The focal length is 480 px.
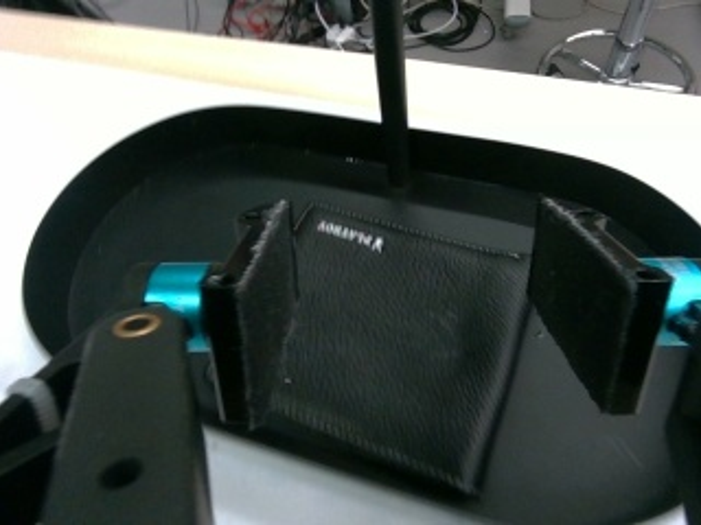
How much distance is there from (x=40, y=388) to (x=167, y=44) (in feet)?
1.145

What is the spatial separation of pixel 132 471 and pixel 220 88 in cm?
29.2

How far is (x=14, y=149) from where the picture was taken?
300 millimetres

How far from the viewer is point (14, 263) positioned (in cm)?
25.1

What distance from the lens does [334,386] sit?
179mm

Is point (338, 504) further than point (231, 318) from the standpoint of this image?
Yes

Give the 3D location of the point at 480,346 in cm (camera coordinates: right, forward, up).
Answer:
(5.0, 17.9, -3.2)

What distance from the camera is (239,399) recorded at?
0.274ft

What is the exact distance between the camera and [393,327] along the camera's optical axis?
18.8 centimetres

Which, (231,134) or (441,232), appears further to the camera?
(231,134)

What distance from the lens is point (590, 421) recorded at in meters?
0.175

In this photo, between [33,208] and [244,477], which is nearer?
[244,477]

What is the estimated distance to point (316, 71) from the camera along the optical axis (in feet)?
1.037

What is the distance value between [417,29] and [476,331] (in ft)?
4.699

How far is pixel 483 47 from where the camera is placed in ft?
4.334

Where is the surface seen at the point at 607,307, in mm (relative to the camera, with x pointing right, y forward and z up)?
(45, 81, -8)

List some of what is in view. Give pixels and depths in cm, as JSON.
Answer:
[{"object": "black leather wallet", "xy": [395, 351], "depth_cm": 18.2}, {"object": "oval tray", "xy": [110, 219], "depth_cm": 25.5}]

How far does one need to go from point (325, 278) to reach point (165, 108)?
0.177 meters
